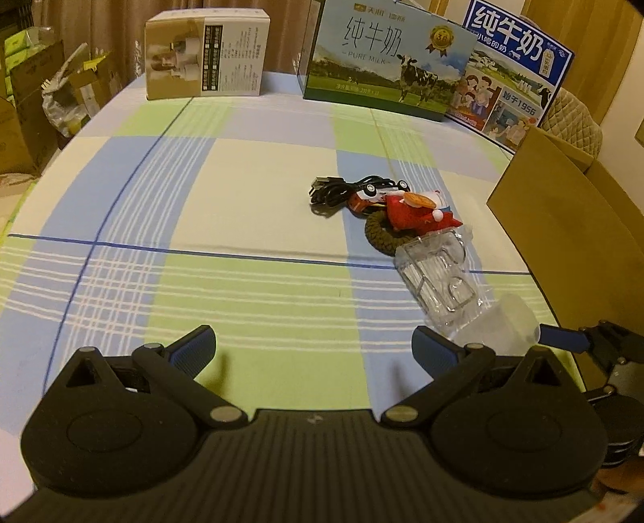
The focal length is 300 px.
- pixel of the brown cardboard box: (x=563, y=225)
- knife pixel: not in frame
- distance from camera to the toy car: 25.8 centimetres
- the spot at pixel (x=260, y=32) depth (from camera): 33.0 centimetres
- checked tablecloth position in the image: (x=241, y=209)
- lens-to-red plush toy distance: 23.5 centimetres
